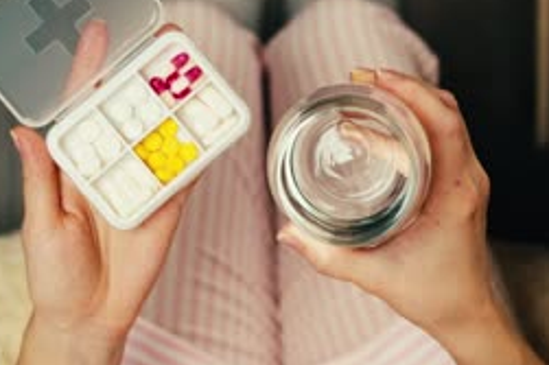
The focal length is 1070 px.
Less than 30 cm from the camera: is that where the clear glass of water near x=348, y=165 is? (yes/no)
No.
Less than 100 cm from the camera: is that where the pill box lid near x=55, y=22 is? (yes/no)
Yes.
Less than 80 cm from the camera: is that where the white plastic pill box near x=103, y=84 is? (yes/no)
Yes.
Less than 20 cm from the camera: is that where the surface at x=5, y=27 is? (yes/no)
No.
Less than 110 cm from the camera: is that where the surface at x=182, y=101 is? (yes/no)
Yes.
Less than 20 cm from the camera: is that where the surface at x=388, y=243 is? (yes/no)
No.
